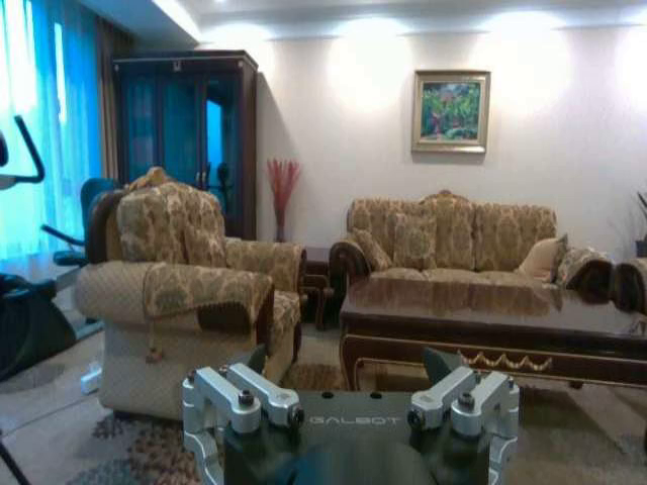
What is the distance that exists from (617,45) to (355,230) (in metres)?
2.97

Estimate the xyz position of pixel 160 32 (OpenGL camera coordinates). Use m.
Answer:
(-1.963, 1.830, -3.757)

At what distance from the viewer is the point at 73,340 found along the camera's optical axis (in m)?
2.54

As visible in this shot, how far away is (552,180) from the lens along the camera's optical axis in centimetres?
341.5

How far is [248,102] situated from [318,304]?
1.88 metres

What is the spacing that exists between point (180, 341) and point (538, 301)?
84.29 inches

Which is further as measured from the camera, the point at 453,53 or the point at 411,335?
the point at 453,53

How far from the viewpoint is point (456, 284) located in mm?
2413

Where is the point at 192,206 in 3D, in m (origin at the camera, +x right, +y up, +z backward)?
(-0.910, 0.182, -2.166)

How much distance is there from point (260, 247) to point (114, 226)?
3.247ft

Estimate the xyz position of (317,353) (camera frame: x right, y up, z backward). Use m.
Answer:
(-0.090, -0.667, -2.632)

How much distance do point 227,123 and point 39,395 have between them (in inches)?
95.43

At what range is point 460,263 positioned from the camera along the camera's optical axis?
10.698 ft

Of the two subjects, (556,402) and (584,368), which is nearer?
(584,368)

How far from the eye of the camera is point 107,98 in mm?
3661

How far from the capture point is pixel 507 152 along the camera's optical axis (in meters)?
3.46

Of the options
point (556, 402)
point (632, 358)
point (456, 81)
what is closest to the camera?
point (632, 358)

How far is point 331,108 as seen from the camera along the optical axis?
3700 millimetres

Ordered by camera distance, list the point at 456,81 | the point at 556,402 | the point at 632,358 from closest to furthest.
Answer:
the point at 632,358 < the point at 556,402 < the point at 456,81

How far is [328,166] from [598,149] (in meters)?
2.82

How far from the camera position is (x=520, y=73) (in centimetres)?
339.3

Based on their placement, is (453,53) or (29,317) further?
(453,53)

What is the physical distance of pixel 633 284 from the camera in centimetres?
234.9
